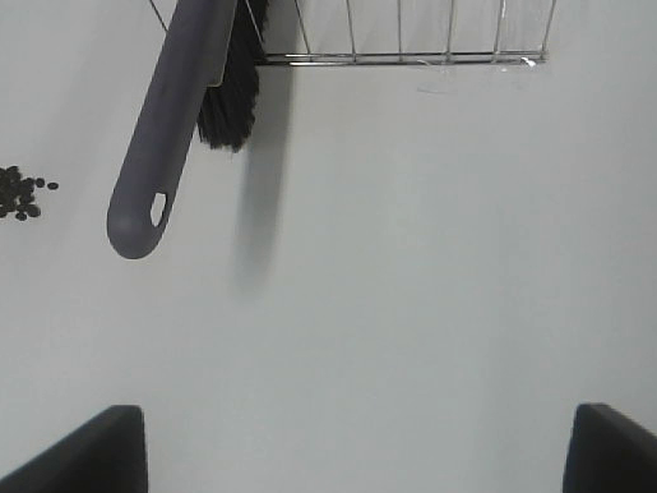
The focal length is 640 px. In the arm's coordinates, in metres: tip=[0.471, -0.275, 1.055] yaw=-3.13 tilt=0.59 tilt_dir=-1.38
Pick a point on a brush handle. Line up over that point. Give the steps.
Brush handle: at (195, 45)
Going straight down, the gripper lands at: (400, 431)
Offset right in the image: about -0.121 m
Offset up in the image: about 0.236 m
Image right, in the arm's axes = (cos(yaw), sin(yaw)) = (cos(-3.13), sin(-3.13)) = (-1.000, -0.012)
Image up, in the arm's axes = (-sin(yaw), cos(yaw)) = (0.012, -1.000)
Move = offset right * image right + offset up * image up = -0.121 * (-1.000, -0.012) + 0.236 * (0.012, -1.000) = (0.124, -0.235) m
Target = tip + move = (0.471, -0.275) + (0.124, -0.235) = (0.595, -0.510) m
Distance to move = sqrt(0.124^2 + (-0.235)^2) = 0.266 m
Lined up before moving (within 0.02 m)? 0.266 >= 0.02, so no
